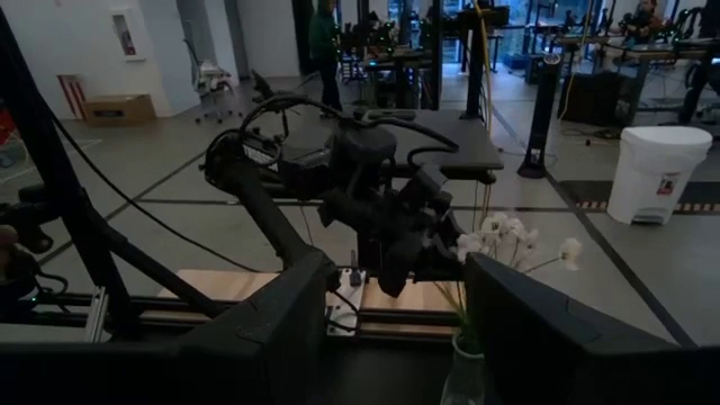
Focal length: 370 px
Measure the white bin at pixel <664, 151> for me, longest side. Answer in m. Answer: 0.63
